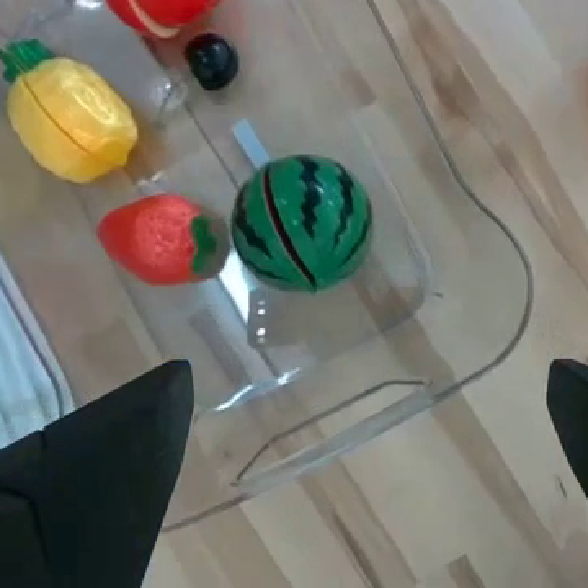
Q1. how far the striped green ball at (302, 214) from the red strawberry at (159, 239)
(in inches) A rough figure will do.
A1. 3 in

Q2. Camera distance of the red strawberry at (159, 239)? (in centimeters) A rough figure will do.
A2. 23 cm

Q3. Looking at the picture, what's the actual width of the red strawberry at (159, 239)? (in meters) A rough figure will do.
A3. 0.05 m

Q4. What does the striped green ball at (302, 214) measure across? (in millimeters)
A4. 58 mm

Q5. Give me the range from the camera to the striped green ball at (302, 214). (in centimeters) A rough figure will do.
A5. 21 cm

